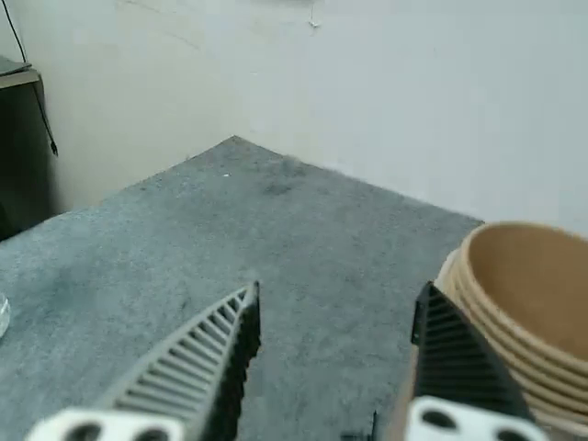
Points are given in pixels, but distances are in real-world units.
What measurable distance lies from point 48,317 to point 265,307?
0.169m

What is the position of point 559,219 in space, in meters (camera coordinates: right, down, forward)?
(0.304, -0.001, 0.475)

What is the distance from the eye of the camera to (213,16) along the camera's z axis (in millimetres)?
626

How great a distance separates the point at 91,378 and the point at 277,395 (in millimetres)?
128

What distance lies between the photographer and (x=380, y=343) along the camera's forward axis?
33.5cm

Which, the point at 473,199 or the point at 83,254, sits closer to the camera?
the point at 83,254

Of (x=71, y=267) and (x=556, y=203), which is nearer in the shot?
(x=71, y=267)

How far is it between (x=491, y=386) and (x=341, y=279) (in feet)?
1.009

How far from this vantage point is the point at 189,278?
0.369 m

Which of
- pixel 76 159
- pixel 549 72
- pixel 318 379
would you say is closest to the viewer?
pixel 318 379

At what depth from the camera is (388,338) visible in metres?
0.339

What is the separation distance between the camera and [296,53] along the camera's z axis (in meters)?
0.569

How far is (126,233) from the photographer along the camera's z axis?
409mm

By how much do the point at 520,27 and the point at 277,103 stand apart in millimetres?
324

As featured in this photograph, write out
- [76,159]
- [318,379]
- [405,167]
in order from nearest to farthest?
[318,379], [405,167], [76,159]

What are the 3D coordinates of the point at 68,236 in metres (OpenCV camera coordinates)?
(-0.214, 0.016, 0.399)

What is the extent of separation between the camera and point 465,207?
20.61 inches

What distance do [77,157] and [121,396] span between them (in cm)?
105.4

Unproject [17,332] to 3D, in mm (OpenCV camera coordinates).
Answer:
(-204, 83, 309)

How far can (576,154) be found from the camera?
44.0cm

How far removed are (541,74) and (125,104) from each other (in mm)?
707

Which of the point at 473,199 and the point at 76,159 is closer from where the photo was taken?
the point at 473,199

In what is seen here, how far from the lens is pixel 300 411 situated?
282 mm
